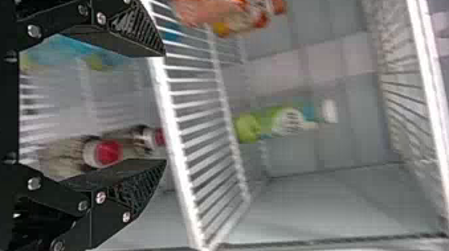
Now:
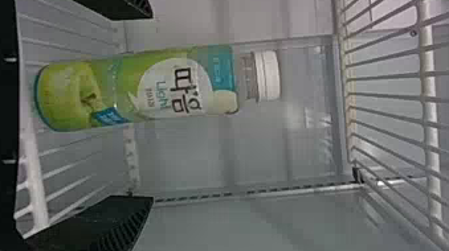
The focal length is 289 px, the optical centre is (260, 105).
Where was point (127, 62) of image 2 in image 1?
[267, 112]
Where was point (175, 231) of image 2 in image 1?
[293, 189]
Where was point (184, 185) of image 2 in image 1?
[293, 169]
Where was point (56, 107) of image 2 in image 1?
[242, 134]
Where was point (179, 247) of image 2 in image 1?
[296, 194]
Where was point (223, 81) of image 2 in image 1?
[309, 117]
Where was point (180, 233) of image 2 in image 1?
[296, 189]
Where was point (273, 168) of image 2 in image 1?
[346, 156]
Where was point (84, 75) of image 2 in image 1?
[251, 120]
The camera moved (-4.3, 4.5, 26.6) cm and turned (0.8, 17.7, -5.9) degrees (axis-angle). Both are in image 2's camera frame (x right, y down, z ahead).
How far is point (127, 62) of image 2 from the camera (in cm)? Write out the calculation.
In image 1: (267, 112)
Lens distortion: small
With the camera's turn undone = (267, 112) rotated by (-0.8, -17.7, 5.9) degrees = (175, 112)
Shift in y = 112 - 62 = 50 px
Pixels from centre = 112 - 105 = 7 px
Depth = (focal length × move down - pixels from centre × move ahead) / shift = (289 × 4.5 - 7 × 26.6) / 50 = (1300.5 - 186.2) / 50 = 1114.3 / 50 = 22.3 cm
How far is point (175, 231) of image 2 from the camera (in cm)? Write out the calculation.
In image 1: (293, 189)
Lens distortion: small
With the camera's turn undone = (293, 189) rotated by (-0.8, -17.7, 5.9) degrees = (194, 193)
Shift in y = 193 - 231 = -38 px
Pixels from centre = 193 - 105 = 88 px
Depth = (focal length × move down - pixels from centre × move ahead) / shift = (289 × 4.5 - 88 × 26.6) / (-38) = (1300.5 - 2340.8) / (-38) = -1040.3 / (-38) = 27.4 cm
